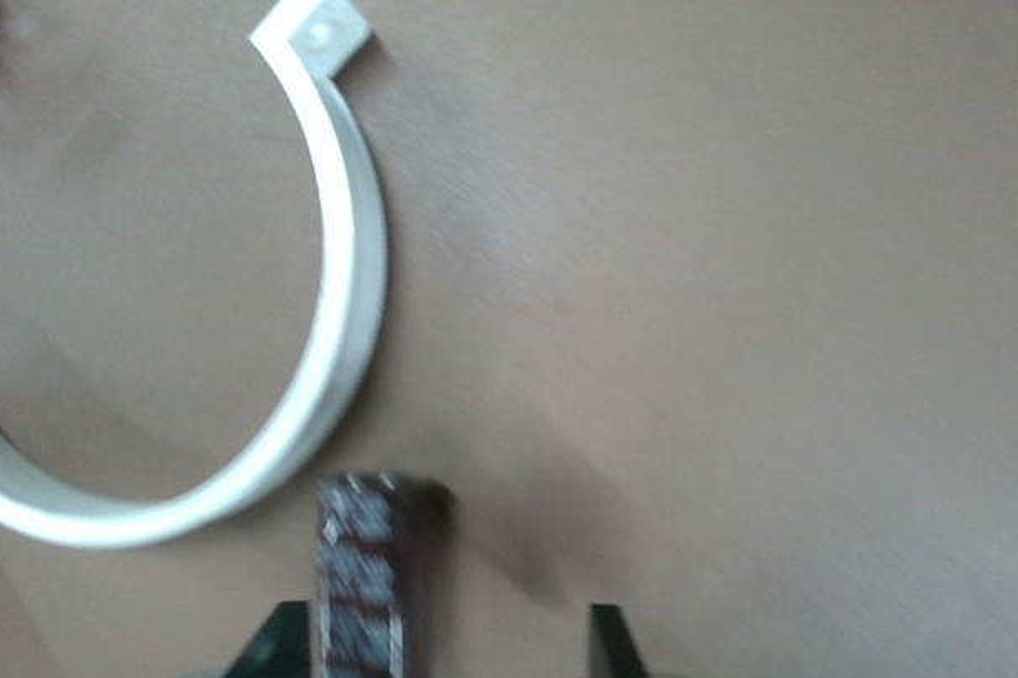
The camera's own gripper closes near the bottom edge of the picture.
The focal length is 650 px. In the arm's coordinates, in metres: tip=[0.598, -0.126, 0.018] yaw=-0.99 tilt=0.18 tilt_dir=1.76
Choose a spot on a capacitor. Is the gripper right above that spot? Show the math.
Capacitor: at (366, 618)
Going straight down, the gripper lands at: (465, 622)
Gap right in the image: about -0.020 m
Gap up in the image: about 0.010 m
Image right, in the arm's axes = (cos(yaw), sin(yaw)) = (cos(-0.99), sin(-0.99)) = (0.549, -0.836)
Image up, in the arm's axes = (-sin(yaw), cos(yaw)) = (0.836, 0.549)
Move = gap right * image right + gap up * image up = -0.020 * (0.549, -0.836) + 0.010 * (0.836, 0.549) = (-0.003, 0.022) m
Target = tip + move = (0.598, -0.126) + (-0.003, 0.022) = (0.595, -0.104) m
Distance to move = sqrt((-0.003)^2 + 0.022^2) = 0.022 m
Lined up (within 0.02 m)? 0.022 >= 0.02, so no
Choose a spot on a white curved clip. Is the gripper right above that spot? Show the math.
White curved clip: at (310, 401)
Going straight down, the gripper lands at: (465, 622)
Gap right in the image: about -0.036 m
Gap up in the image: about 0.064 m
Image right, in the arm's axes = (cos(yaw), sin(yaw)) = (cos(-0.99), sin(-0.99)) = (0.549, -0.836)
Image up, in the arm's axes = (-sin(yaw), cos(yaw)) = (0.836, 0.549)
Move = gap right * image right + gap up * image up = -0.036 * (0.549, -0.836) + 0.064 * (0.836, 0.549) = (0.034, 0.065) m
Target = tip + move = (0.598, -0.126) + (0.034, 0.065) = (0.632, -0.061) m
Distance to move = sqrt(0.034^2 + 0.065^2) = 0.073 m
Lined up (within 0.02 m)? 0.073 >= 0.02, so no
